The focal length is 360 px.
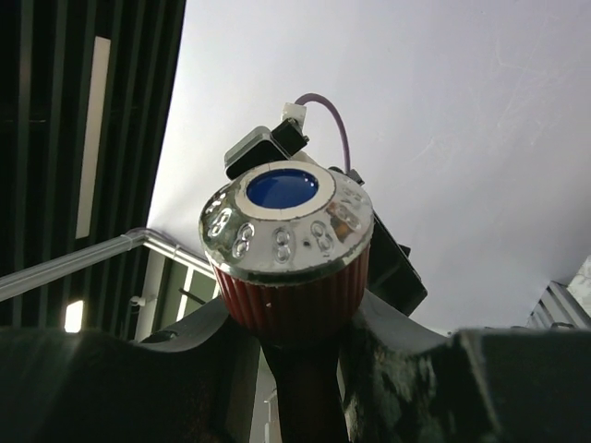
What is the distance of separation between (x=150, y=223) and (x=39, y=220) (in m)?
1.387

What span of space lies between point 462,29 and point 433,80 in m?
0.091

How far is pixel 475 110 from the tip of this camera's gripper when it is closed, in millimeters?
636

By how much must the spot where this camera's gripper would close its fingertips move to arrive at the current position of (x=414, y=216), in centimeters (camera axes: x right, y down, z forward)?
(23.6, -3.8, 58.7)

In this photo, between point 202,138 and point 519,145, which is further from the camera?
point 202,138

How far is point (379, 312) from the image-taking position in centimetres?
9.2

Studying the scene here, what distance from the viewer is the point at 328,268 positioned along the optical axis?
6.6 cm

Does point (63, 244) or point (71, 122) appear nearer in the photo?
point (71, 122)

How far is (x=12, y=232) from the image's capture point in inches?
72.13

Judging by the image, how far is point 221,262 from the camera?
6.8 centimetres

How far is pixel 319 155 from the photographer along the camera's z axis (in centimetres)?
77.2

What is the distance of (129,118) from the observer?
7.379 feet

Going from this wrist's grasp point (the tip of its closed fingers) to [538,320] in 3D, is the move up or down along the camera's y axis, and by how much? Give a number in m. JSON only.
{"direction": "down", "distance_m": 0.158}

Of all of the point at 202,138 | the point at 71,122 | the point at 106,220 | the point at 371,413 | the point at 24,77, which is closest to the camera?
the point at 371,413

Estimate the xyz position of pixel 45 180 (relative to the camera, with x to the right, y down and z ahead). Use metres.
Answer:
(-1.319, -0.236, 1.863)

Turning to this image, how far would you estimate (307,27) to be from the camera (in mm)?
710

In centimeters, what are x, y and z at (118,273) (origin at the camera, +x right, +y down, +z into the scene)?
(-133.1, 35.4, 265.4)

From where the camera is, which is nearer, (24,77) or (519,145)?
(519,145)

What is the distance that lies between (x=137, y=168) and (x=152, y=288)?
1023 millimetres

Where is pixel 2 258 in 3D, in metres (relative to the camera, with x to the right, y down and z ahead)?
(-1.565, 0.175, 1.885)

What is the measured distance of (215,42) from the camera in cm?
78.4

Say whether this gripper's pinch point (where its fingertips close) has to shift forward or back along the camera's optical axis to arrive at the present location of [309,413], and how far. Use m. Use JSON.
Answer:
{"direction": "back", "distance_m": 0.057}

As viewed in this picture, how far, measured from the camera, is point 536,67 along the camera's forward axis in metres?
0.601

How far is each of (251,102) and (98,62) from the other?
1539 millimetres

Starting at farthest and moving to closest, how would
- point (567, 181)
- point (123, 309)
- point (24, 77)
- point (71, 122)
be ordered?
point (123, 309) → point (71, 122) → point (24, 77) → point (567, 181)

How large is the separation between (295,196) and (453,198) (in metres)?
0.698

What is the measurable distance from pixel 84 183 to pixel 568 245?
2.309 meters
